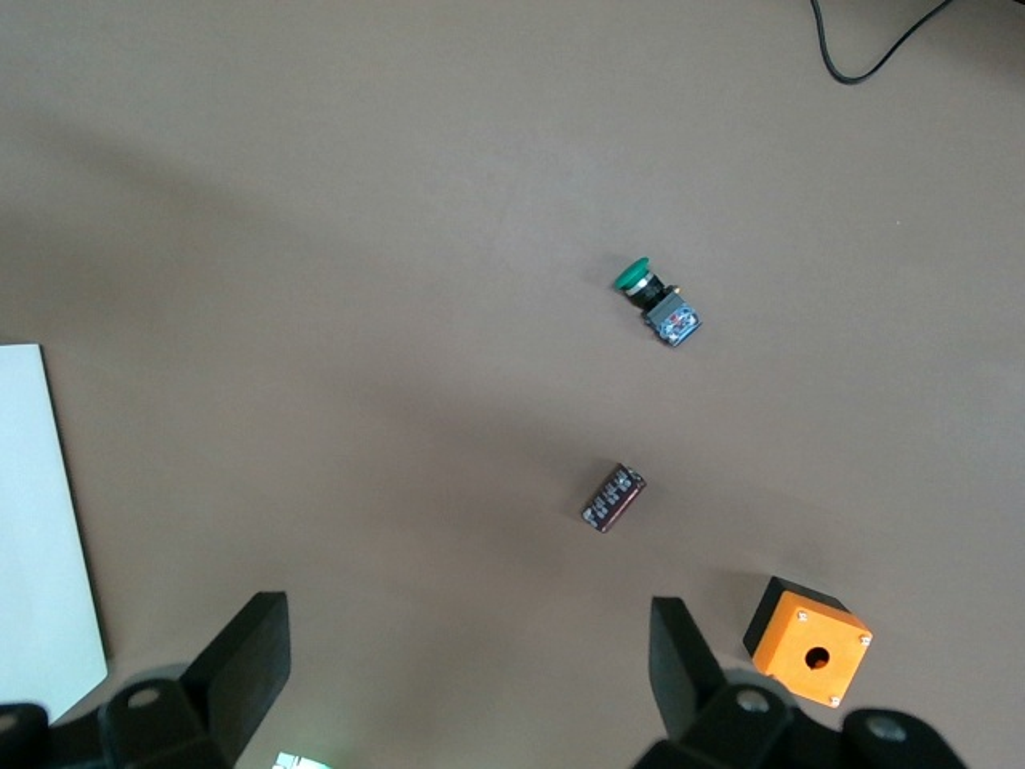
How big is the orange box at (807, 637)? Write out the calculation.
Actual size ≈ 8.6 cm
Endpoints: (784, 685), (827, 599)
Apparent size = √((827 − 784)² + (685 − 599)²) = 96 px
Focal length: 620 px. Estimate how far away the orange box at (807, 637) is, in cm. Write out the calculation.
Distance from the camera = focal length × actual size / apparent size = 620 × 8.6 / 96 = 55.5 cm
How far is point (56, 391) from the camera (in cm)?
61.6
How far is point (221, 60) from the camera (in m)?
0.56
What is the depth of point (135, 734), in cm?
9.8
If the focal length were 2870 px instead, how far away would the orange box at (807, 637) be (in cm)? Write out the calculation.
Distance from the camera = focal length × actual size / apparent size = 2870 × 8.6 / 96 = 257.1 cm
